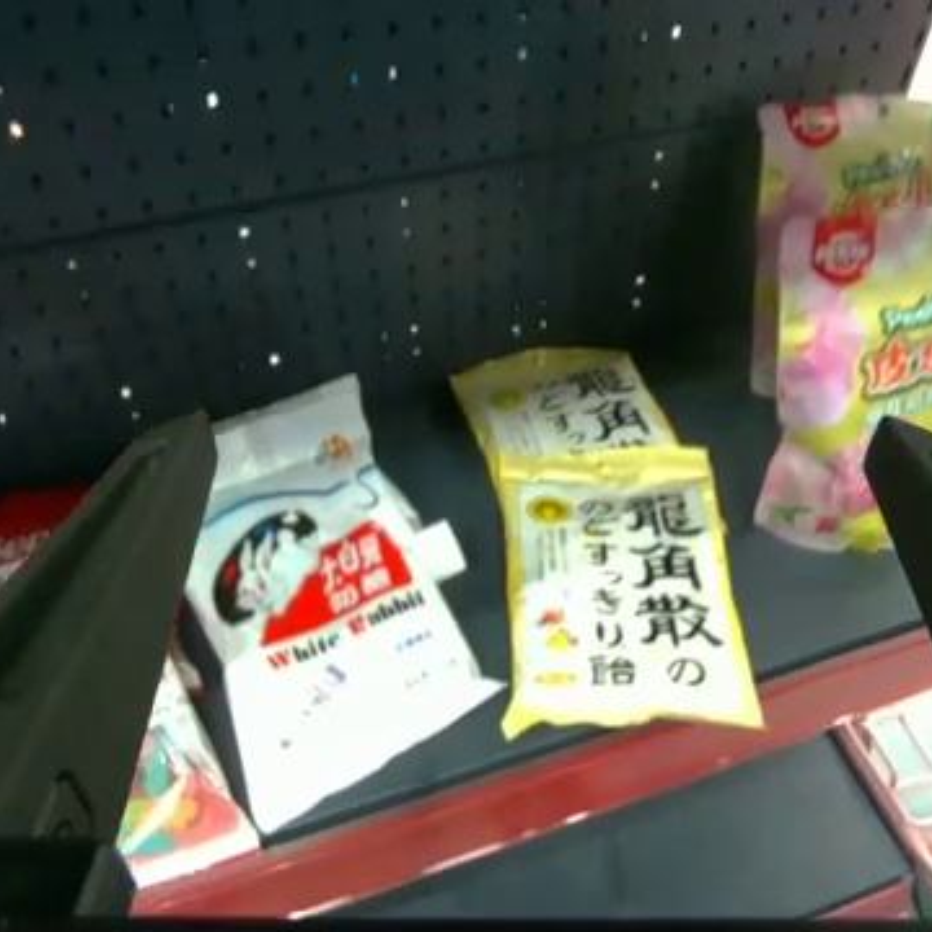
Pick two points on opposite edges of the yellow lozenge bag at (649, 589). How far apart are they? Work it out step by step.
Physical size ≈ 12.1 cm
Endpoints: (508, 595), (728, 586)
Size in pixels = sqrt((728 - 508)^2 + (595 - 586)^2) = 220 px
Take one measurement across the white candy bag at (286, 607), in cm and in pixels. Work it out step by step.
Physical size ≈ 11.7 cm
Endpoints: (212, 643), (415, 546)
Size in pixels = sqrt((415 - 212)^2 + (643 - 546)^2) = 225 px
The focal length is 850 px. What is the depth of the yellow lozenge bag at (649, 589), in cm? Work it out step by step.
Distance = focal length * physical size / size in pixels = 850 * 12.1 / 220 = 46.8 cm
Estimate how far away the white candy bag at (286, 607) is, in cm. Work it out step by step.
Distance = focal length * physical size / size in pixels = 850 * 11.7 / 225 = 44.2 cm
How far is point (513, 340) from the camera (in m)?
0.608
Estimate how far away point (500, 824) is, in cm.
43.2
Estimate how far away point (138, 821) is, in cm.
39.1
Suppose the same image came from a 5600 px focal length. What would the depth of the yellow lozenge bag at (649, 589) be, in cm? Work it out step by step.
Distance = focal length * physical size / size in pixels = 5600 * 12.1 / 220 = 308.0 cm
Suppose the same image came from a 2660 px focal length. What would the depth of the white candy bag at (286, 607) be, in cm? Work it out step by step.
Distance = focal length * physical size / size in pixels = 2660 * 11.7 / 225 = 138.3 cm
